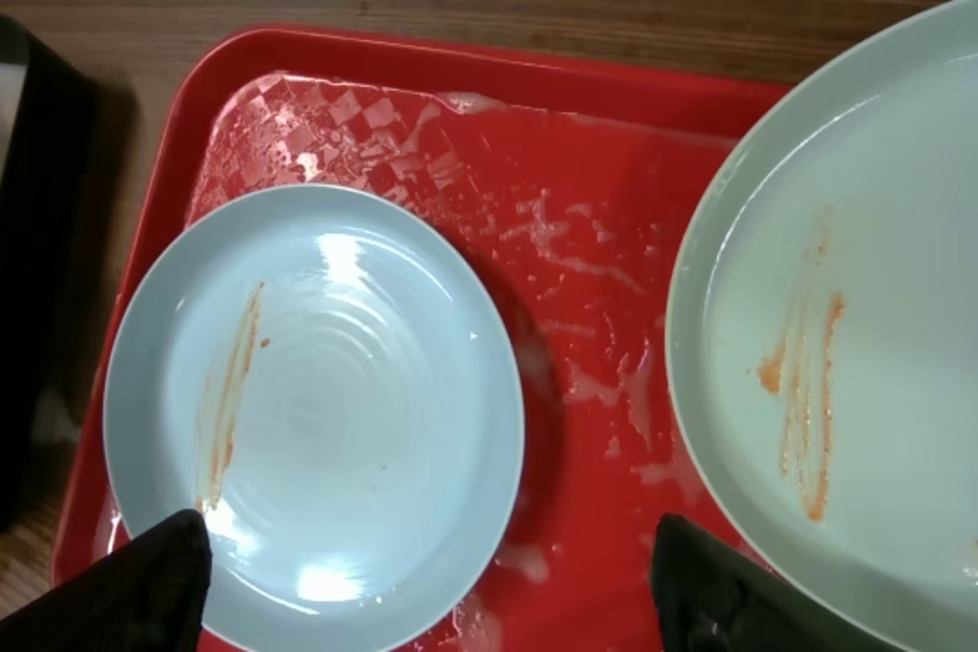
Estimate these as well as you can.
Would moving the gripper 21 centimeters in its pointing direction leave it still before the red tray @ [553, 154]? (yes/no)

no

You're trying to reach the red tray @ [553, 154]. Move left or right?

It's right for the red tray @ [553, 154].

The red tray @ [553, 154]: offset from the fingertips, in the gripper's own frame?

It's 4.6 centimeters right, 3.7 centimeters up and 15.9 centimeters forward.

